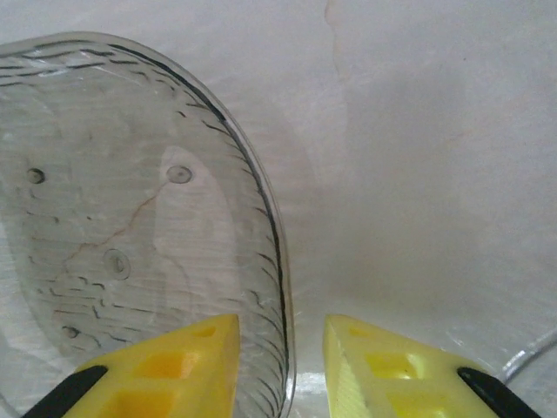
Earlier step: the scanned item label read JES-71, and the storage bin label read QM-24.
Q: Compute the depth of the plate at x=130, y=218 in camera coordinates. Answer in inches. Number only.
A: 4.6
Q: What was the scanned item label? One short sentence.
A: The scanned item label was JES-71.
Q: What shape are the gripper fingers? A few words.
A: Tapered wedges
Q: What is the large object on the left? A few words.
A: A clear plate or tray
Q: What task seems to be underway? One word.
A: Grasping
